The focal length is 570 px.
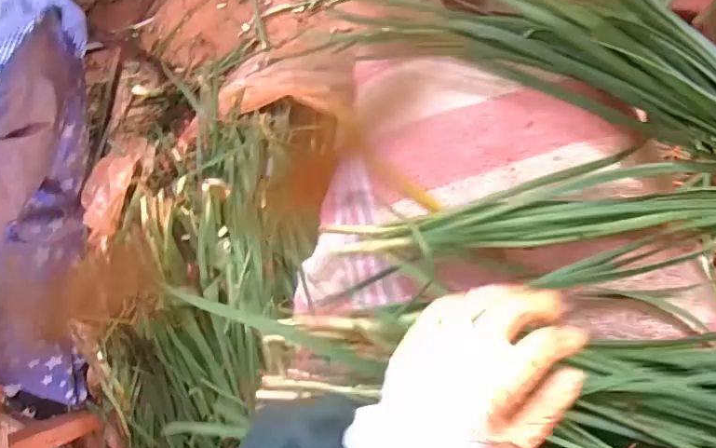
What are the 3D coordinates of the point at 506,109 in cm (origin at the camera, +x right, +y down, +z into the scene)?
(9.3, -7.5, 35.6)

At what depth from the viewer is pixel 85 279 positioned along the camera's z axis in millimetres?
799

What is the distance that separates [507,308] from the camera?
0.280m

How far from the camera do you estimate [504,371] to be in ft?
0.855

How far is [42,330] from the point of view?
77.2 cm

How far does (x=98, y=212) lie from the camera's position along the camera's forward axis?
72.9cm

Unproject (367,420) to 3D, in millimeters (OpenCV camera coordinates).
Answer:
(3, 105, 297)

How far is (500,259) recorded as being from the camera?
0.362 metres

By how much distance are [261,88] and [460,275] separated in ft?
1.686

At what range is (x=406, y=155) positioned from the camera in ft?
1.229

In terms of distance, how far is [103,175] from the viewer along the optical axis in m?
0.753

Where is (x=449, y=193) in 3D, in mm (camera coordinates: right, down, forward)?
(59, -20, 366)

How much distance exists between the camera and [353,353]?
35.7 centimetres
